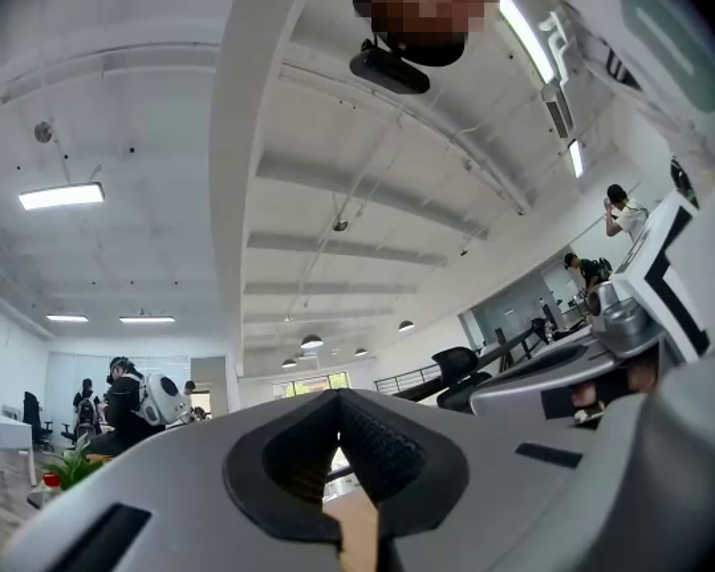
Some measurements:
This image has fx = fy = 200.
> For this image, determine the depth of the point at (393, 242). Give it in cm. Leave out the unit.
477.8
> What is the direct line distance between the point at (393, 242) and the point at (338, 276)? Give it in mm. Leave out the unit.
1711
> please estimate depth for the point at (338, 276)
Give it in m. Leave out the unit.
5.420
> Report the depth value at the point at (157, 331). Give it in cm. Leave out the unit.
366.7
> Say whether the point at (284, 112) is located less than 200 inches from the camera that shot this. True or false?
true
